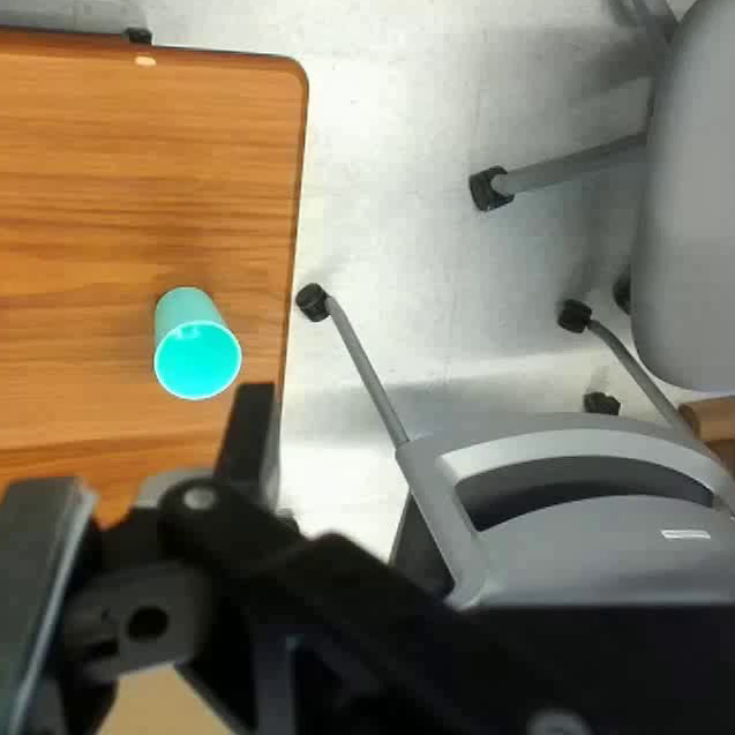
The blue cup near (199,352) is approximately 1.8in in width.
